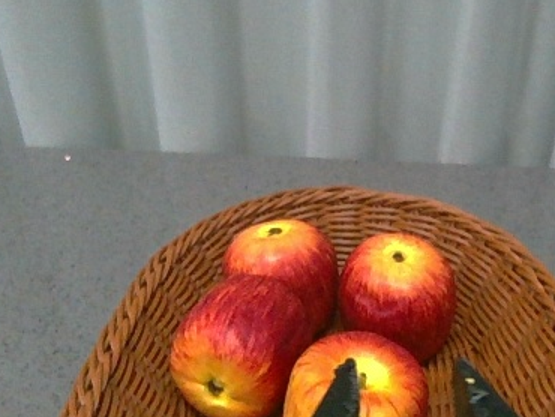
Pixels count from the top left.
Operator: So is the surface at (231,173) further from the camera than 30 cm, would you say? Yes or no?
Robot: Yes.
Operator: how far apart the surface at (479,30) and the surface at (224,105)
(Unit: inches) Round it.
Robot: ~11 in.
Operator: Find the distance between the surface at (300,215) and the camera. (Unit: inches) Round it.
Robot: ~16 in.
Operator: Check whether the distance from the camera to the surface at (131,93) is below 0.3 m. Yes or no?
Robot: No.
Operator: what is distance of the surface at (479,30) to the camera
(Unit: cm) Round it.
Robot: ~57 cm.
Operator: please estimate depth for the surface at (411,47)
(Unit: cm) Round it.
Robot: ~61 cm.
